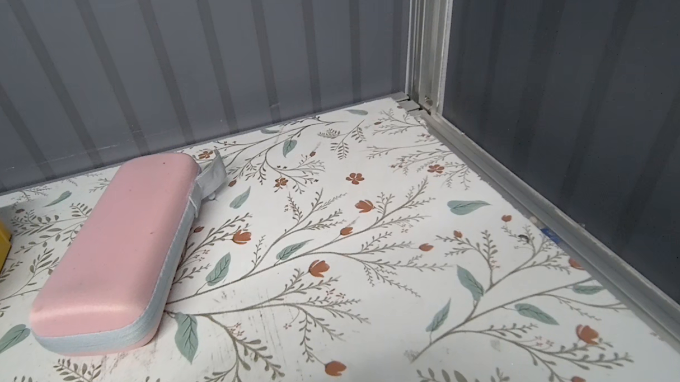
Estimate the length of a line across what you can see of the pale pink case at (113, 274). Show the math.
True size ≈ 16.9 cm
Endpoints: (78, 354), (167, 153)
Size in pixels = √((167 - 78)² + (354 - 153)²) = 220 px
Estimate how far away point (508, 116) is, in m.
0.38
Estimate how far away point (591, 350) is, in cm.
21.6
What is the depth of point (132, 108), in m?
0.43
